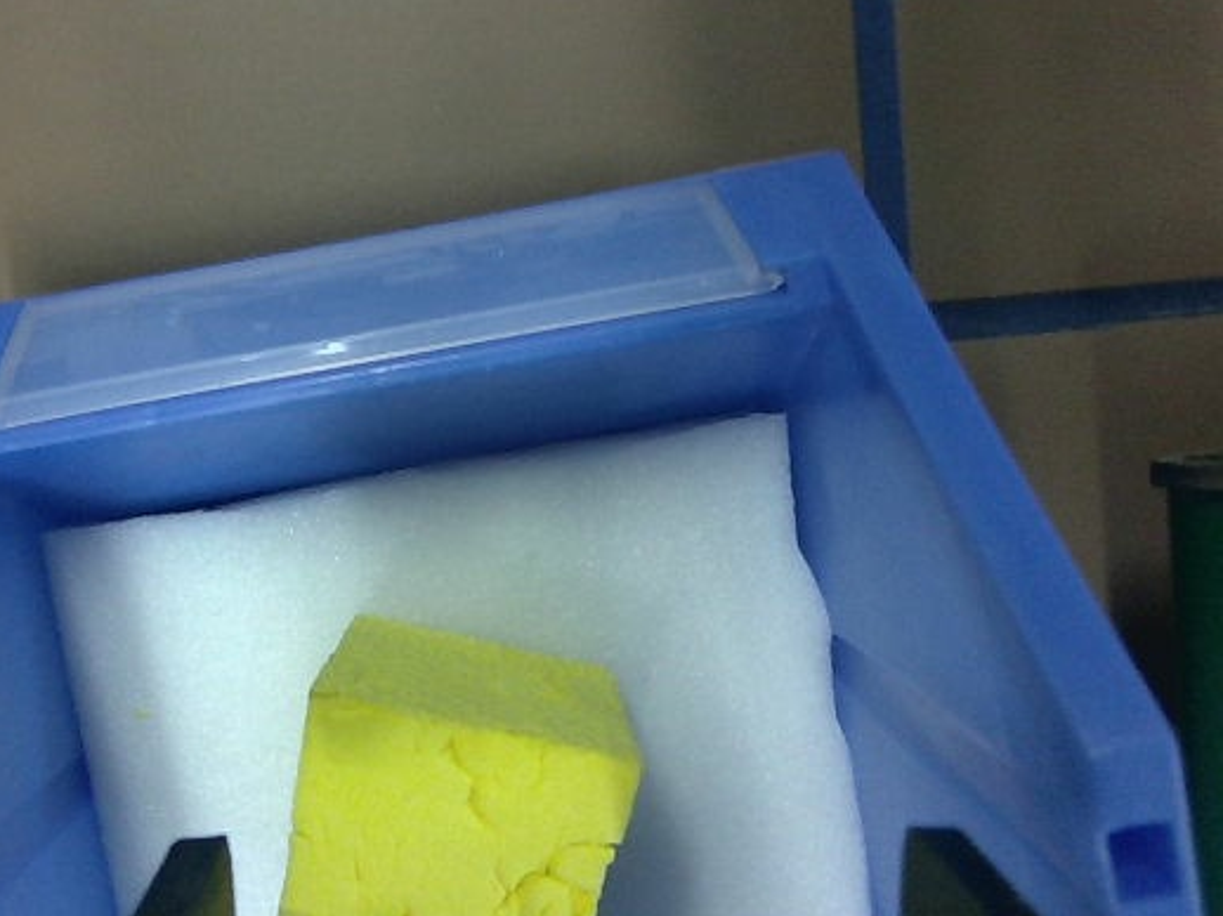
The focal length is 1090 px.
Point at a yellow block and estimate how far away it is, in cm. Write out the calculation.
Location: (471, 770)
Endpoints: (293, 818), (605, 869)
Size in the image = sqrt((605 - 293)**2 + (869 - 818)**2) = 316 px
Real size ~ 5.4 cm
Distance from the camera = focal length * real size / size in the image = 1090 * 5.4 / 316 = 18.6 cm
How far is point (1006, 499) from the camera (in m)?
0.163
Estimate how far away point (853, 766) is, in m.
0.243
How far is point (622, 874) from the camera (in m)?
0.249
